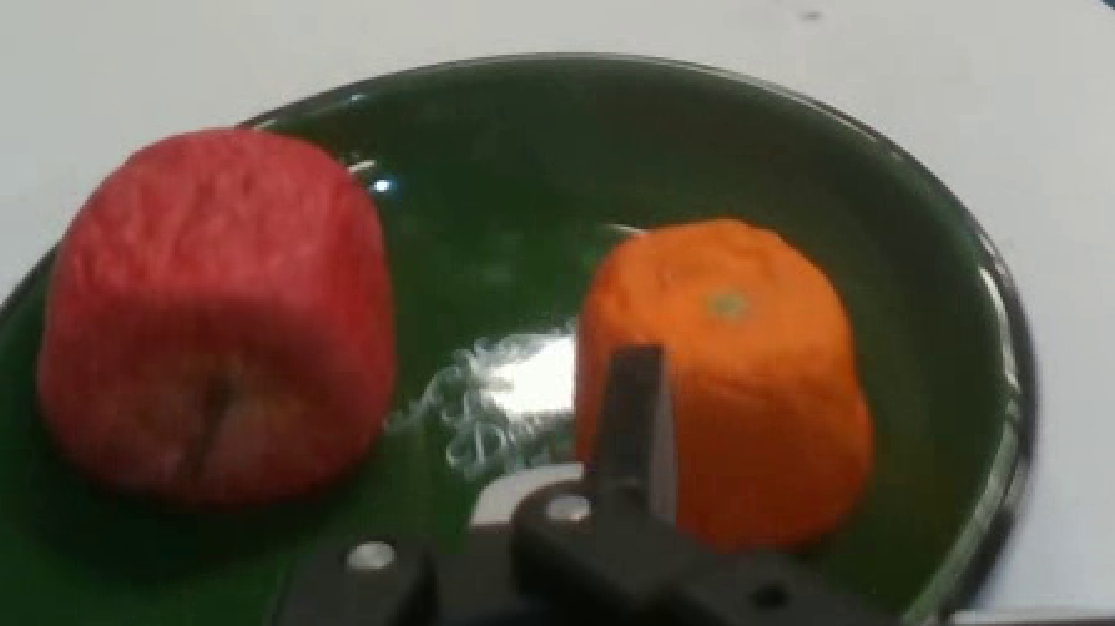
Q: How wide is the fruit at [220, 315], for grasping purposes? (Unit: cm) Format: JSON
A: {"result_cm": 6.7}
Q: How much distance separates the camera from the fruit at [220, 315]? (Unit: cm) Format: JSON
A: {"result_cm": 29.3}
